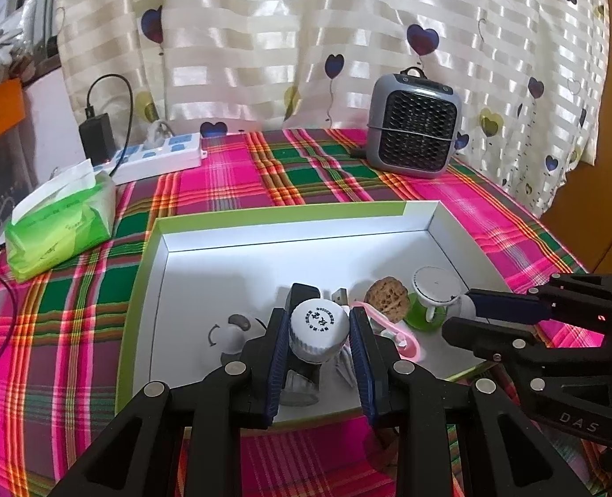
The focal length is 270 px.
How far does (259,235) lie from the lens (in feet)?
0.69

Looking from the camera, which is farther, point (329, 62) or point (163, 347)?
point (329, 62)

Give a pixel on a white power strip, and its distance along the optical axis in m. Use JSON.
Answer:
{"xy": [159, 157], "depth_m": 0.298}

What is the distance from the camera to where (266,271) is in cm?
19.8

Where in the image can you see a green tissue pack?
[62, 227]

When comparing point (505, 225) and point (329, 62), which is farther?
point (329, 62)

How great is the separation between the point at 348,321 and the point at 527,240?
0.29m

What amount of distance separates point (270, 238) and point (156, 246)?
0.292 feet

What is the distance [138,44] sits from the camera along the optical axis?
0.25 meters

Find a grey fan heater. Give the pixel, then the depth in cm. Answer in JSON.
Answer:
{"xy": [413, 130], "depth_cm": 29.2}

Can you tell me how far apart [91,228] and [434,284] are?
275 millimetres

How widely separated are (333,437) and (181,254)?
0.560ft

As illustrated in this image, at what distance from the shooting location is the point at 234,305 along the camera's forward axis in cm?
17.4

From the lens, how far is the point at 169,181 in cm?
29.5

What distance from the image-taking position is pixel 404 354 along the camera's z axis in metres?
0.14

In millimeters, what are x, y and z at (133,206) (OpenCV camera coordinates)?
(-190, -45, 254)

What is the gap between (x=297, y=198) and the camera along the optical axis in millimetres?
277

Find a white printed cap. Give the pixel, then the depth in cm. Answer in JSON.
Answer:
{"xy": [318, 325], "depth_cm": 11.5}

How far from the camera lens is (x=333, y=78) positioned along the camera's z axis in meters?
0.38

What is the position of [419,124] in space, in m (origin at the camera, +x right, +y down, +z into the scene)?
(0.137, -0.151, 0.286)
